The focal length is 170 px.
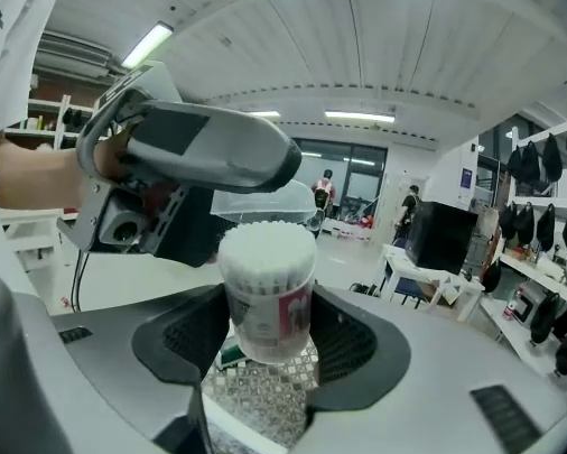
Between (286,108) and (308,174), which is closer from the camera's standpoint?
(286,108)

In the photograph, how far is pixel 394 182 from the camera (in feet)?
11.017

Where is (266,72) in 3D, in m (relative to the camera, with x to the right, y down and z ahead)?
(-0.230, -2.452, 2.037)

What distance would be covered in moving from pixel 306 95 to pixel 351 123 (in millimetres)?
1760

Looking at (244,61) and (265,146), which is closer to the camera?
(265,146)

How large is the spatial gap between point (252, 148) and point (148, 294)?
1963 mm

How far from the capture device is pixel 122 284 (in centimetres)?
129.9

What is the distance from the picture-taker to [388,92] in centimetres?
190.0

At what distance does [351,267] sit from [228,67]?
152.31 inches

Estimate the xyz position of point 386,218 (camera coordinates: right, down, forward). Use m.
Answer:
(2.321, -0.157, 3.573)

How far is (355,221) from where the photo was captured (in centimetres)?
435.4

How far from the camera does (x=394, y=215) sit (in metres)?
3.450

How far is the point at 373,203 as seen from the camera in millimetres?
4138

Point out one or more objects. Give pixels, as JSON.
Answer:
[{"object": "cotton swab container", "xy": [267, 296]}]

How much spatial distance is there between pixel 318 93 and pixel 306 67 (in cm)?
55.2

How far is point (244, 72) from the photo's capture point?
2070 millimetres

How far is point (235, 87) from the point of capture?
2617mm

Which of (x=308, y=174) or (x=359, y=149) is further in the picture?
(x=308, y=174)
